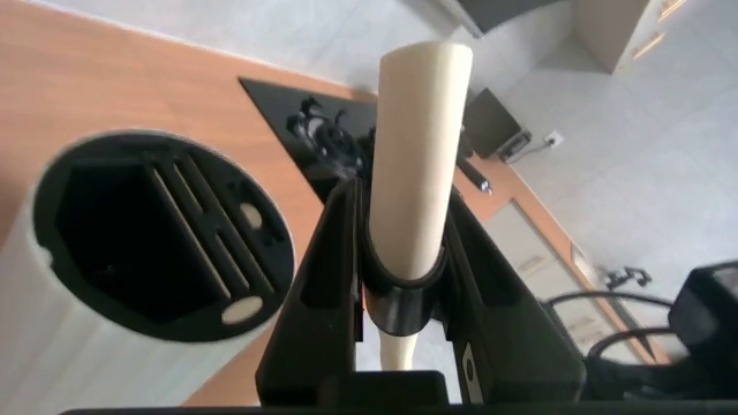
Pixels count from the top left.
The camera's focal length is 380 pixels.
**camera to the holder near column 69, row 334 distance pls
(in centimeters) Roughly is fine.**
18

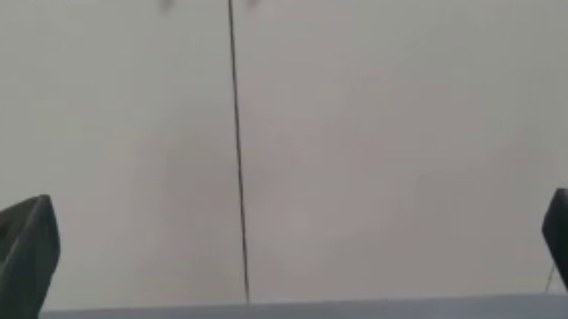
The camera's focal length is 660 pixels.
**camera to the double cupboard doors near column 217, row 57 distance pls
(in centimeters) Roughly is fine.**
70

